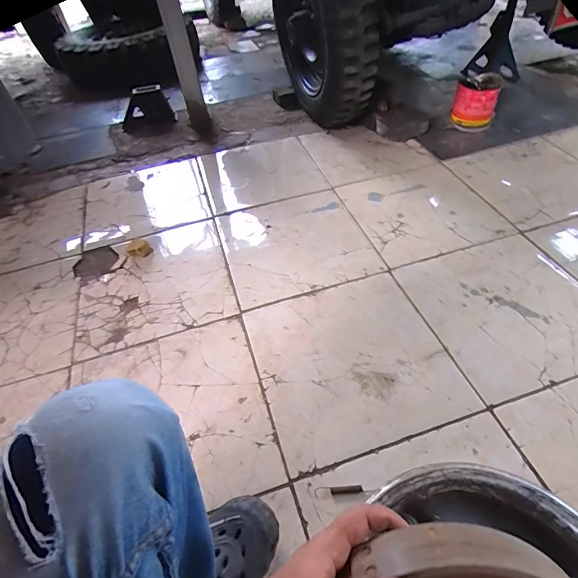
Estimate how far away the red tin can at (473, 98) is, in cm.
140.9
